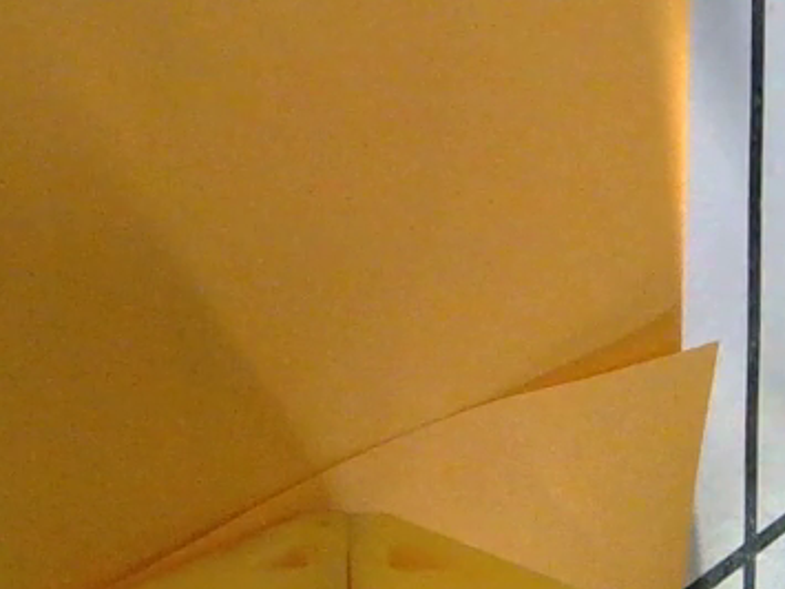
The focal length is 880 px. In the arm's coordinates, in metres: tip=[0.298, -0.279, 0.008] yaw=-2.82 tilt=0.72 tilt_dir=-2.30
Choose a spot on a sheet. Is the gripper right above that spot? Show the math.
Sheet: pixel (286, 100)
Going straight down, the gripper lands at: (329, 552)
Gap right in the image ≈ -0.006 m
Gap up in the image ≈ 0.047 m
Image right, in the arm's axes = (cos(yaw), sin(yaw)) = (cos(-2.82), sin(-2.82)) = (-0.949, -0.316)
Image up, in the arm's axes = (-sin(yaw), cos(yaw)) = (0.316, -0.949)
Move = gap right × image right + gap up × image up = -0.006 × (-0.949, -0.316) + 0.047 × (0.316, -0.949) = (0.021, -0.043) m
New position = tip + move = (0.298, -0.279) + (0.021, -0.043) = (0.319, -0.322) m
Length of the move = √(0.021² + (-0.043)²) = 0.048 m
Lined up (within 0.02 m)? 0.048 ≥ 0.02, so no
